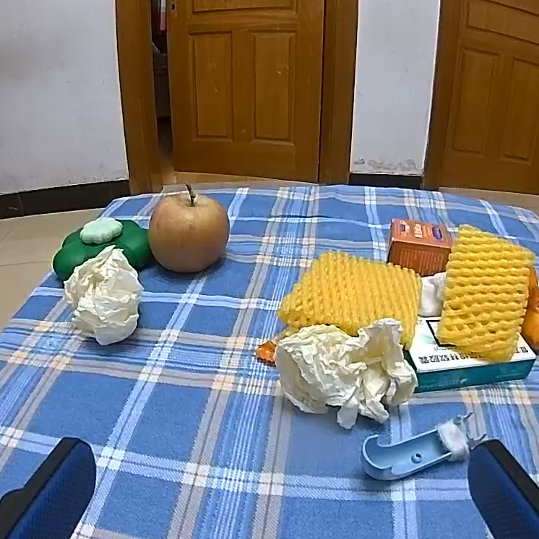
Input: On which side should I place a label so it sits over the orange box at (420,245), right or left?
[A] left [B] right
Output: [B] right
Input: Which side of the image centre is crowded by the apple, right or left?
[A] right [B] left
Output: [B] left
